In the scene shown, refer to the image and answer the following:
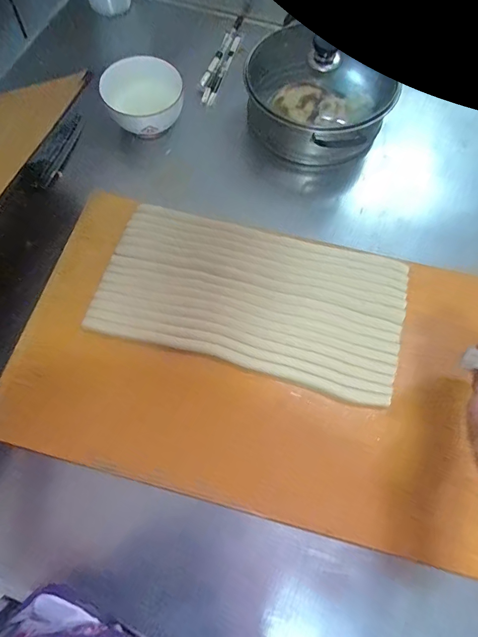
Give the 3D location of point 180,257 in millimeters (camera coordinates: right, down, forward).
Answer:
(-91, -95, 597)

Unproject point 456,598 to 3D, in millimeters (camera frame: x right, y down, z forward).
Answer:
(255, 328, 447)

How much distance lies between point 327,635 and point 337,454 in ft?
0.658

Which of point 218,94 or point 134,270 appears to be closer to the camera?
point 134,270

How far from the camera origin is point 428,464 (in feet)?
1.549

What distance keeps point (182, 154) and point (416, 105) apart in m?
0.451

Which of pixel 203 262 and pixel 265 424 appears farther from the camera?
pixel 203 262

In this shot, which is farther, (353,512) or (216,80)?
(216,80)

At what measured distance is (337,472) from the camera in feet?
1.610

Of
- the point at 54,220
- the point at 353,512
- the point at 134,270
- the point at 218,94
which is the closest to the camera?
the point at 353,512

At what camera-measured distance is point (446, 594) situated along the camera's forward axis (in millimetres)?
448

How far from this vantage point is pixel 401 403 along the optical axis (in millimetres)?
502

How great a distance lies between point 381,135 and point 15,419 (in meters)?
0.756

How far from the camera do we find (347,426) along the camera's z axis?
1.663ft

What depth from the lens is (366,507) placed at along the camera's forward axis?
46.7 centimetres

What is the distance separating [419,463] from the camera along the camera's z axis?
475 millimetres

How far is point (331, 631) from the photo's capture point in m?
0.444

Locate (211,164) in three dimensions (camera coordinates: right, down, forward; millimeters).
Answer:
(-54, -303, 752)

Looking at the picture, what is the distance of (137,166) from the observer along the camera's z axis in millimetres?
726

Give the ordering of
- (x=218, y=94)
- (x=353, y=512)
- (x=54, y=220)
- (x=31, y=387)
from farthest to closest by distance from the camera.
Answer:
(x=218, y=94) > (x=54, y=220) > (x=31, y=387) > (x=353, y=512)

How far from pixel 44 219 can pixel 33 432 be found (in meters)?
0.357

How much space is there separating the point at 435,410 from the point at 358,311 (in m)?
0.165

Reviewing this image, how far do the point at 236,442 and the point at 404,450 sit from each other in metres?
0.220
